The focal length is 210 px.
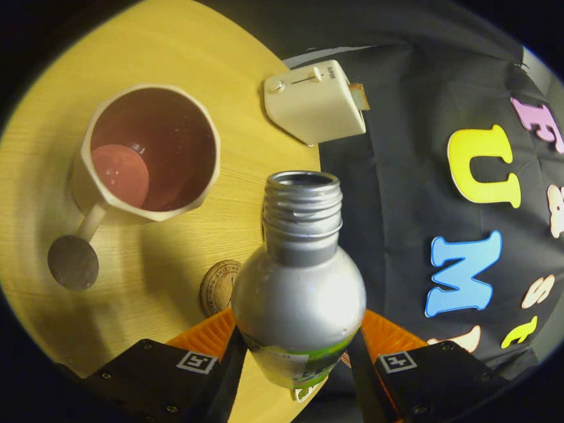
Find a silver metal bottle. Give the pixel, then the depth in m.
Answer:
[298,286], 0.076 m

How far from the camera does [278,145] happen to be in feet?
1.465

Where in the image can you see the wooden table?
[171, 58]

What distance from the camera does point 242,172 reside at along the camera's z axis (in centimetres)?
33.9

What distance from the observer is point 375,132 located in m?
0.625

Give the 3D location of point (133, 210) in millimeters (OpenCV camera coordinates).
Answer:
(-84, -2, 100)

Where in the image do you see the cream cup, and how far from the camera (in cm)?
[149,152], 17.5 cm

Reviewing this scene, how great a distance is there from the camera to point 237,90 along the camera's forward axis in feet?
1.139

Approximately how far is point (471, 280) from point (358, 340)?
0.712m

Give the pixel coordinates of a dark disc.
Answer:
[73, 261]

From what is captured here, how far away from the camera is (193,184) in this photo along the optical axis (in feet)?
0.477

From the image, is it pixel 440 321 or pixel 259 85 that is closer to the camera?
pixel 259 85

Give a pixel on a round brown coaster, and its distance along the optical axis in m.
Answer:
(218,286), 0.246 m

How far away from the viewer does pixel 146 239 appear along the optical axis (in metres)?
0.188

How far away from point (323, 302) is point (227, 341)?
60mm

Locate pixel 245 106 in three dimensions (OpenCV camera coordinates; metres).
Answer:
(-0.075, -0.233, 0.365)

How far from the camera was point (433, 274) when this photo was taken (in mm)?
525

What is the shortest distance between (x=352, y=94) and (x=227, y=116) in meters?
0.255

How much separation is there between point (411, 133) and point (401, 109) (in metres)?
0.119

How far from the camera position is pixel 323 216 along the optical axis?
71mm

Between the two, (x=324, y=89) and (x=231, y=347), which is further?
(x=324, y=89)

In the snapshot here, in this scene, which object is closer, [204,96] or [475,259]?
[204,96]
